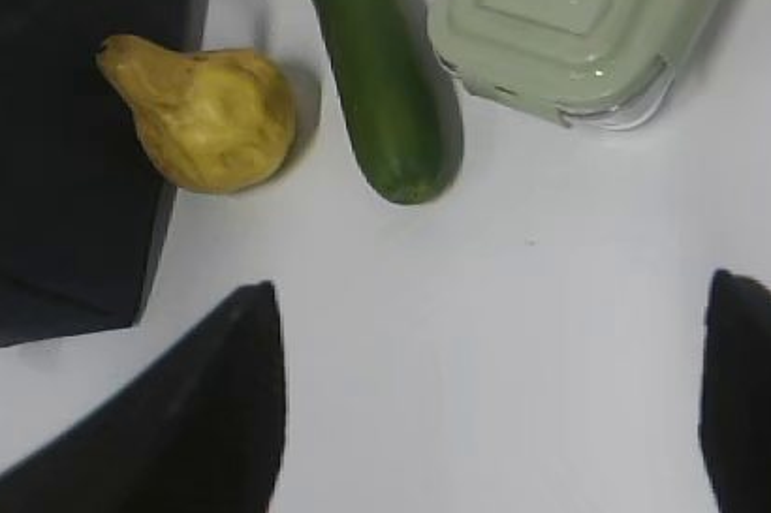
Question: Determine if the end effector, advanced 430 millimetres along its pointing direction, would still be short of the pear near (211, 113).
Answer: Nope.

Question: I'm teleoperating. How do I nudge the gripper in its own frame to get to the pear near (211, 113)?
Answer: You'd move 11.4 centimetres to the left, 7.5 centimetres down and 26.8 centimetres forward.

